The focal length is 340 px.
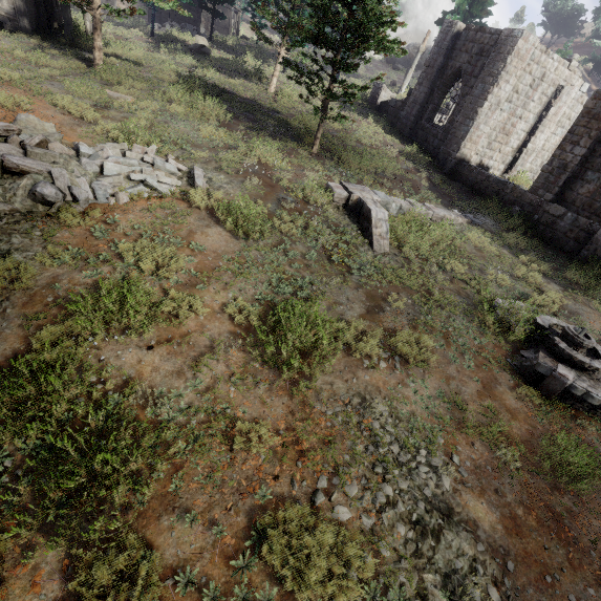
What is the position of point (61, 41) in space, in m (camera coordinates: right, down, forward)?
(-12.58, -13.61, 18.52)

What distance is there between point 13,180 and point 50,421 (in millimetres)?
6507

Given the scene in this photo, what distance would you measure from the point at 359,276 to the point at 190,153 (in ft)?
25.0

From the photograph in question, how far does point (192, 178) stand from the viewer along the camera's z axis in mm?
10943

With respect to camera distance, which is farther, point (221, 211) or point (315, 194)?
point (315, 194)

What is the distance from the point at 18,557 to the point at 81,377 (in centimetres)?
237

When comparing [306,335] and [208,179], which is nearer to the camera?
[306,335]

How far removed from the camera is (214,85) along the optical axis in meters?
19.9

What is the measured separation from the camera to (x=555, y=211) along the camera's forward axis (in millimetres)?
15082

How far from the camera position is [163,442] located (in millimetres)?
5165

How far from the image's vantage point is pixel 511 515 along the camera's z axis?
5.37 metres

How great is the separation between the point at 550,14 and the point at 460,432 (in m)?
110

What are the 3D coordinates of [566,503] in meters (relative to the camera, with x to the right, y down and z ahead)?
(4.68, 3.57, 5.65)

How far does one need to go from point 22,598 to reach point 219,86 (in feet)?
73.9

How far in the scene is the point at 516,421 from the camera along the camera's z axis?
6935mm

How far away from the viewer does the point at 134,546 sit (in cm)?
400

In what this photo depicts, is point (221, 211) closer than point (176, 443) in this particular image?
No

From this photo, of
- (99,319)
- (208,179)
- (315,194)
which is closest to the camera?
(99,319)

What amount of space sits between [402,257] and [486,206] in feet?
27.7

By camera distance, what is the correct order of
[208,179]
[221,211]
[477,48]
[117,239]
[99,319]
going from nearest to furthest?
[99,319] → [117,239] → [221,211] → [208,179] → [477,48]

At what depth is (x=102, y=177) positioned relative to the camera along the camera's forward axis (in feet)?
30.5

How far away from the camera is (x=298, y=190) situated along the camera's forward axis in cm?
1220

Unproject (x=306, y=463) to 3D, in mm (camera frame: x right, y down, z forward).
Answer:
(106, 2652, 5361)
